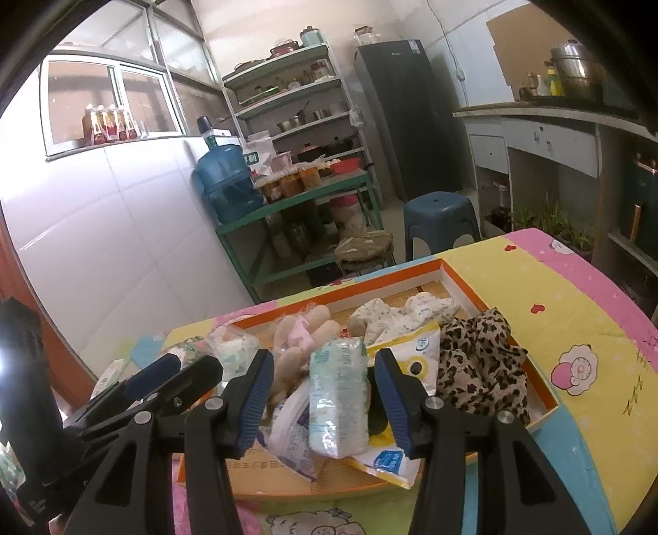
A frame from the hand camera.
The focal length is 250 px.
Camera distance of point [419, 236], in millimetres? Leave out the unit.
1014
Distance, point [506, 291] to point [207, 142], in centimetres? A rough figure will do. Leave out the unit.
136
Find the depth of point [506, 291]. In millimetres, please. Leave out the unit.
245
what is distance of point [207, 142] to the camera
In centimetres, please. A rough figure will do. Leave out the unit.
103
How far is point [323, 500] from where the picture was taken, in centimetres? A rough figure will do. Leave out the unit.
13
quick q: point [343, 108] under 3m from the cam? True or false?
true
